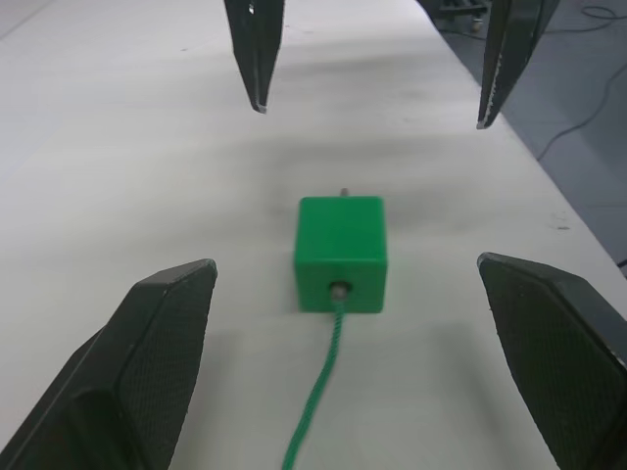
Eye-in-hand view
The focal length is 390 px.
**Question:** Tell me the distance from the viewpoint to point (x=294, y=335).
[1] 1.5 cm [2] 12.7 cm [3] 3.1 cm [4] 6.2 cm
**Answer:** 2

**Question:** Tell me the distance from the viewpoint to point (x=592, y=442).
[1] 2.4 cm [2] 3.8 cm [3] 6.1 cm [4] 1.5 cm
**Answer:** 3

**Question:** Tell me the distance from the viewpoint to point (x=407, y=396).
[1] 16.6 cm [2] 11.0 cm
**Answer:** 2

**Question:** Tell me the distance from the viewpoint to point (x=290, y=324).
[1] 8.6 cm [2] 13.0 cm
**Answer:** 2

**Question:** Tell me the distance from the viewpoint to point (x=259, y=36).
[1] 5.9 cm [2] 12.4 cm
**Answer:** 2

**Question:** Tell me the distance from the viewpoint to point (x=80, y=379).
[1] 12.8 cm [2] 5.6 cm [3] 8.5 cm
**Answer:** 2

